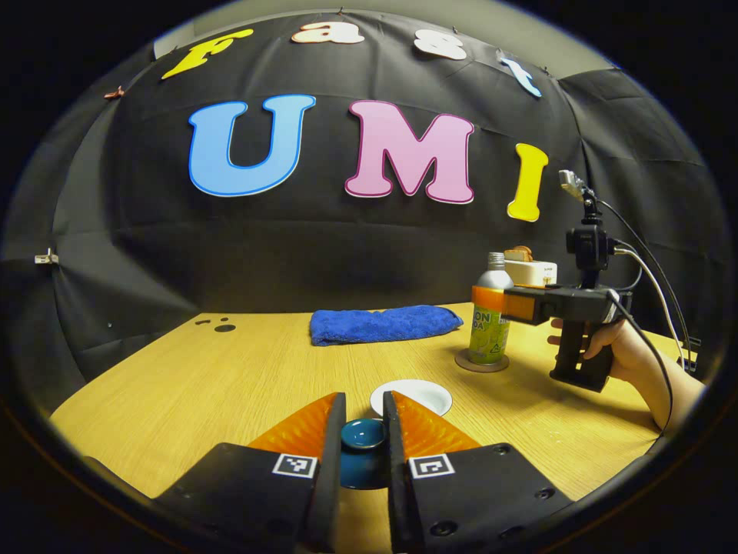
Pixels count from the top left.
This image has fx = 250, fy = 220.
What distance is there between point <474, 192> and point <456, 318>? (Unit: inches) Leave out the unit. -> 16.5
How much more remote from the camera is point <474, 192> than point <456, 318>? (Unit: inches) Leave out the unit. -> 3.6
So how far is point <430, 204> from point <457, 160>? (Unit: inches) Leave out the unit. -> 7.1
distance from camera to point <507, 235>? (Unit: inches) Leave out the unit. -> 27.8
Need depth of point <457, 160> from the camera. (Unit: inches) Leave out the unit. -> 23.7
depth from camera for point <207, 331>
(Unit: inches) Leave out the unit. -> 19.3
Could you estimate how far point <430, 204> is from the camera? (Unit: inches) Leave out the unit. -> 24.9
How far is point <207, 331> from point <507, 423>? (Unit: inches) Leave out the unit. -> 24.6
